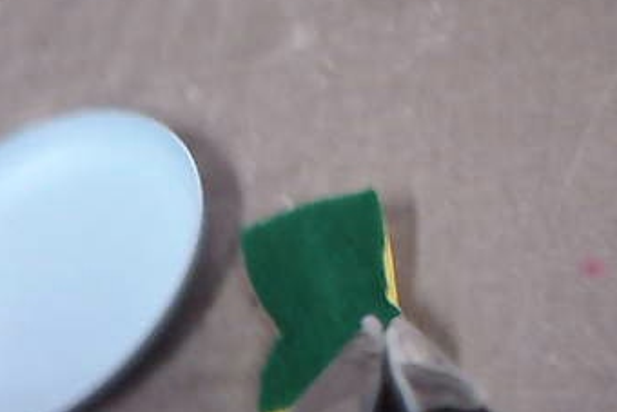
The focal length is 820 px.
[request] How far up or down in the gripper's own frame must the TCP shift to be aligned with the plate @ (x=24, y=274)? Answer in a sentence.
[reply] For the arm to point straight at the plate @ (x=24, y=274), its up/down shift in the gripper frame is 0.131 m down.
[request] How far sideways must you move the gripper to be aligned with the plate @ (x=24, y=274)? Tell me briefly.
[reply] Looks like 0.194 m to the left.
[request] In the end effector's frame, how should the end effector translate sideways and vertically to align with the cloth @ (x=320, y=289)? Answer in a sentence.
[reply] The gripper should go 0.027 m to the left and 0.092 m down.
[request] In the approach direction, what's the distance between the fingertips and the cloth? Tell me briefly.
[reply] 0.191 m along the approach axis.
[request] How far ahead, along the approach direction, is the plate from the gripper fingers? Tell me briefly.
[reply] Close to 0.281 m.
